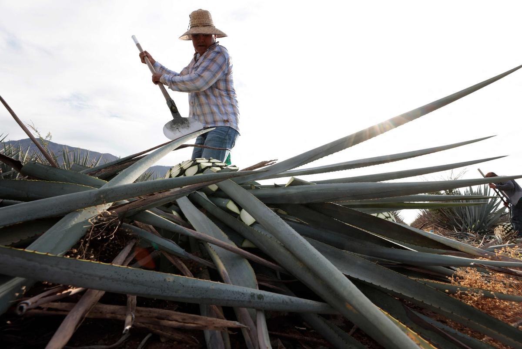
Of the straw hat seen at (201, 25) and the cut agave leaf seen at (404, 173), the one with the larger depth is the straw hat.
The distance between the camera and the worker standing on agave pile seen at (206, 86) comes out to 3.48 m.
